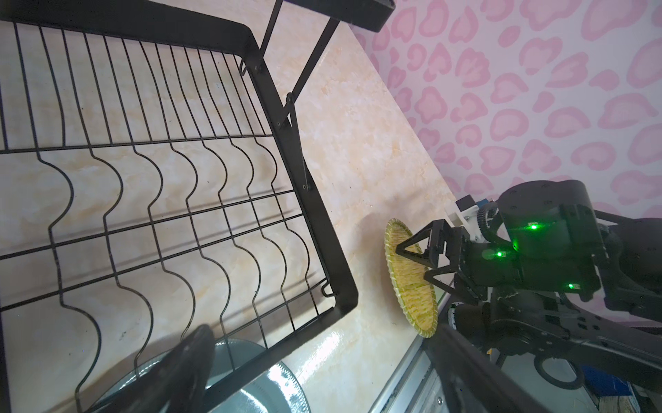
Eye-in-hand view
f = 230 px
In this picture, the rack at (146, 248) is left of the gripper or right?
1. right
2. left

2. left

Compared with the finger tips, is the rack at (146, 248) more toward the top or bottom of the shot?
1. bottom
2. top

2. top

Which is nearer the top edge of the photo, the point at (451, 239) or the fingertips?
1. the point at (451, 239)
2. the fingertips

1. the point at (451, 239)

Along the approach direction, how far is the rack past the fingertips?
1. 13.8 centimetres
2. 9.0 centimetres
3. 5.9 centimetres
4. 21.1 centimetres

1. 13.8 centimetres

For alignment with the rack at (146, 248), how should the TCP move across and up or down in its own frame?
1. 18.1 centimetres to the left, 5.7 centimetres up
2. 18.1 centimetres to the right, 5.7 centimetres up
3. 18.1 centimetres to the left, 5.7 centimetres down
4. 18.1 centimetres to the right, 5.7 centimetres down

3. 18.1 centimetres to the left, 5.7 centimetres down

